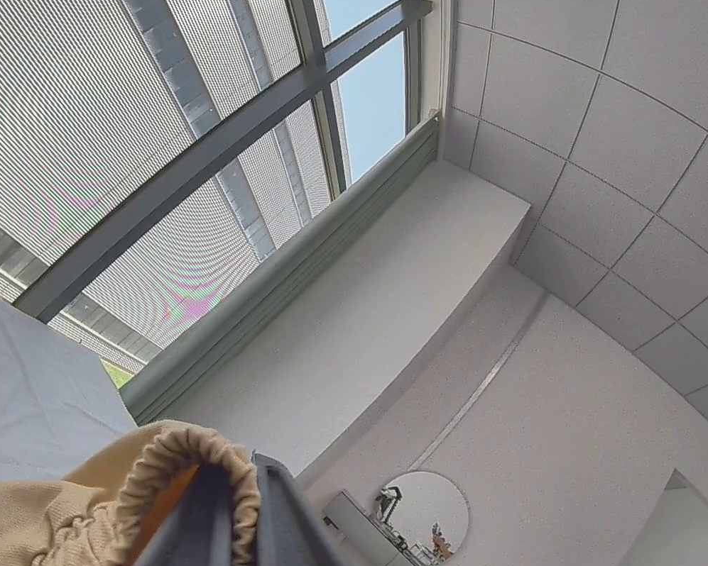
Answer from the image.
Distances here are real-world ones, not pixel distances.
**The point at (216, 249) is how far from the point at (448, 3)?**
1.89m

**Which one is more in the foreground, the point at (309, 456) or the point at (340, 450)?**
The point at (309, 456)

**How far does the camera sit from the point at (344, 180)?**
2.22m

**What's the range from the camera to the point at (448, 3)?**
1.83m

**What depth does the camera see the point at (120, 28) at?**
0.83m

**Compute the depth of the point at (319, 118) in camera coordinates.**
1.76m

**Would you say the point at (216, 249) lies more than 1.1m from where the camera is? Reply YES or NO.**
YES

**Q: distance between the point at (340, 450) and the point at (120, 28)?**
2.42m

